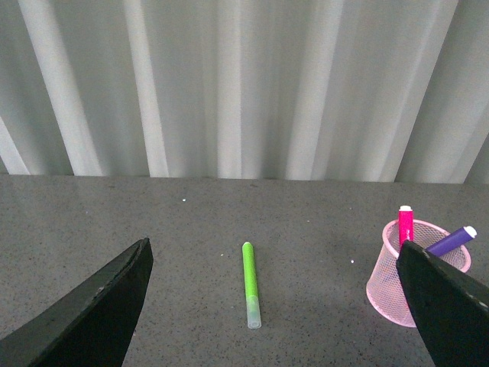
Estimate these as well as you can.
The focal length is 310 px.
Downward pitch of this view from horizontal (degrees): 31°
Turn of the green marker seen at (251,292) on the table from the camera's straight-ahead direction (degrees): 5°
